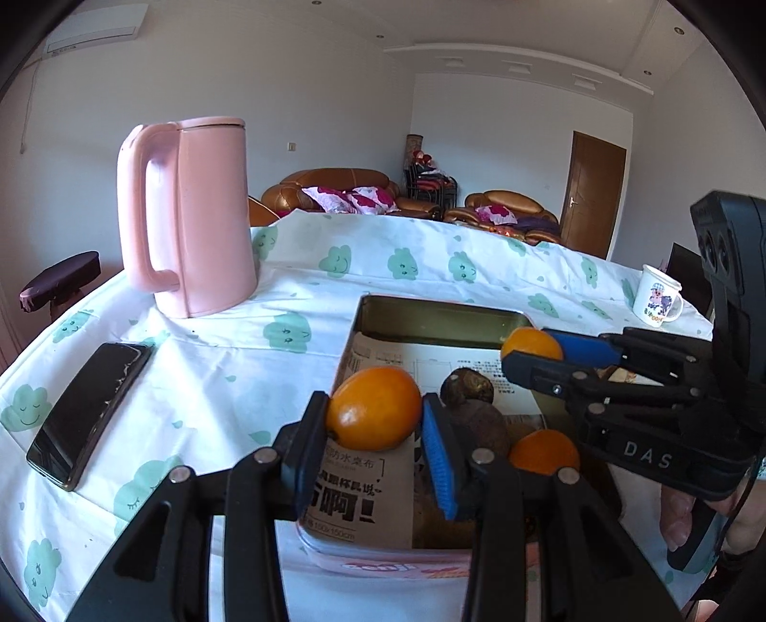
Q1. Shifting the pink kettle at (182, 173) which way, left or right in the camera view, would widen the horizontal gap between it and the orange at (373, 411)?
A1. left

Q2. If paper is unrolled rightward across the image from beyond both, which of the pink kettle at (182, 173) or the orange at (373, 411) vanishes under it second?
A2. the orange

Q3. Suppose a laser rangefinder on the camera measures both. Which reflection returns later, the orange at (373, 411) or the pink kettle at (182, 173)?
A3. the pink kettle

